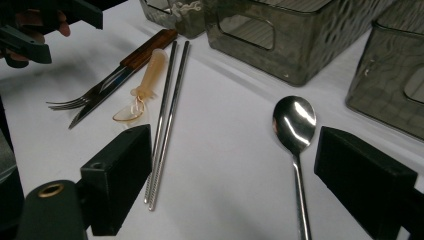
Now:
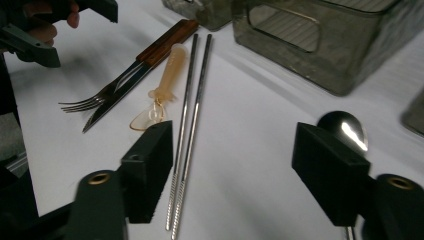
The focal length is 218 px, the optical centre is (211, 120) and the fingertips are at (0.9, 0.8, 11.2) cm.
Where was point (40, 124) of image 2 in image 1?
[29, 123]
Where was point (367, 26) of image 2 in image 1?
[307, 24]
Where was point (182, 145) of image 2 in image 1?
[160, 133]
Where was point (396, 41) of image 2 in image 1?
[340, 40]
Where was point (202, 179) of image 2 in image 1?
[177, 157]
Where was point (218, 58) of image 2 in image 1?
[194, 61]
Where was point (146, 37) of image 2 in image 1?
[130, 45]
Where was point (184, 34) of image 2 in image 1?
[164, 42]
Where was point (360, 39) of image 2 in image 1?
[303, 36]
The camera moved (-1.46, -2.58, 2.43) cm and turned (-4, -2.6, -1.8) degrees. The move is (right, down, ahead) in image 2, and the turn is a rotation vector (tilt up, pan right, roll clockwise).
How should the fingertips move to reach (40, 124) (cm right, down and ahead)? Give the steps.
Match in image 1: (29, 123)
Lens distortion: small
Corrected for the turn = (29, 123) rotated by (4, 2.6, 1.8) degrees = (45, 103)
Disparity in y = 103 − 124 = -21 px
Pixels from centre = 103 − 120 = -17 px
Depth = (focal length × move down − pixels from centre × move ahead) / disparity = (218 × (-2.58) − (-17) × 2.43) / (-21) = (-562.44 − (-41.31)) / (-21) = -521.13 / (-21) = 24.8 cm
Right of the camera ≈ -19.7 cm
Down from the camera ≈ 0.4 cm
Offset = (right, down, depth) − fingertips = (-19.7, 0.4, 24.8) − (0.9, 0.8, 11.2) = (-20.6, -0.4, 13.6) cm
Would closing now pinch that exact spot? no
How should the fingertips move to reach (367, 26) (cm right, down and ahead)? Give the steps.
Match in image 1: (307, 24)
Lens distortion: small
Corrected for the turn = (307, 24) rotated by (4, 2.6, 1.8) degrees = (326, 6)
Disparity in x = 326 − 367 = -41 px
Pixels from centre = 326 − 211 = 115 px
Depth = (focal length × move right − pixels from centre × move ahead) / disparity = (218 × (-1.46) − 115 × 2.43) / (-41) = (-318.28 − 279.45) / (-41) = -597.73 / (-41) = 14.6 cm
Right of the camera ≈ 10.6 cm
Down from the camera ≈ -6.4 cm
Offset = (right, down, depth) − fingertips = (10.6, -6.4, 14.6) − (0.9, 0.8, 11.2) = (9.7, -7.2, 3.4) cm
Would closing now pinch that exact spot? no
